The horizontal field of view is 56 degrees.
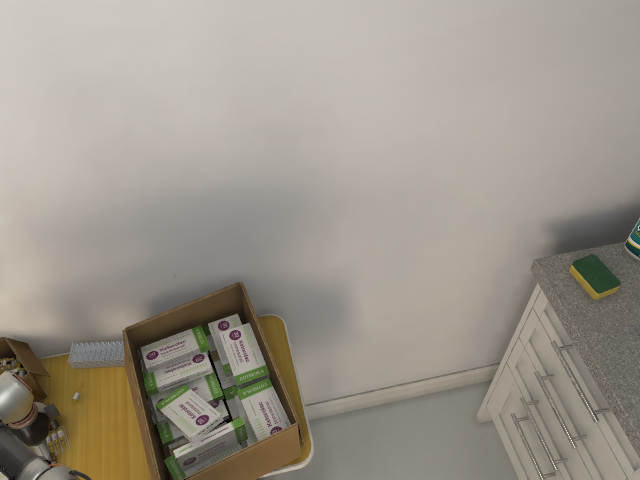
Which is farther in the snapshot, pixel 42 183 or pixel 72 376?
pixel 72 376

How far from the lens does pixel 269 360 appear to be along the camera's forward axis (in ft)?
4.31

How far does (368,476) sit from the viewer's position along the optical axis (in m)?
1.99

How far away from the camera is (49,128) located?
3.363 feet

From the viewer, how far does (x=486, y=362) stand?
212.6cm

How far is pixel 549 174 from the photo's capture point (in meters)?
1.42

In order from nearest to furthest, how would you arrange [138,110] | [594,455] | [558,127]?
[138,110] → [558,127] → [594,455]

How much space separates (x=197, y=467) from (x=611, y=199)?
3.933ft

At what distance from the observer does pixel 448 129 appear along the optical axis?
4.066ft

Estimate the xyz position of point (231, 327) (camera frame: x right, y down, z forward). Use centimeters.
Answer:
(-21.2, 21.0, 144.6)

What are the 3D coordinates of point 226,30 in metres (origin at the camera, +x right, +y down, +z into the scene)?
(-0.150, -0.335, 0.965)

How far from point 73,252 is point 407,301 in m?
0.89

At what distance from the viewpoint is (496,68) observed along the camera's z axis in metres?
1.15

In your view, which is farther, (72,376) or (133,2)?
(72,376)

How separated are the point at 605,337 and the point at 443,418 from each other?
0.95 metres

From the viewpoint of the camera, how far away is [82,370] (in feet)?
4.81

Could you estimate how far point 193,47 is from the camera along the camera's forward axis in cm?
97.4

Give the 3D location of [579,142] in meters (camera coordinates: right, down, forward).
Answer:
(0.587, -0.220, 1.362)

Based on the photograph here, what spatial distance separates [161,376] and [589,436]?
99.4cm

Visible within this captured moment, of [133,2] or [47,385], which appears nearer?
[133,2]

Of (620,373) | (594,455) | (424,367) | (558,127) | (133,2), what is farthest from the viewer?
(424,367)

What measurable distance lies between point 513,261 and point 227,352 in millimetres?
827

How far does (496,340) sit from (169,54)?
1.48 meters
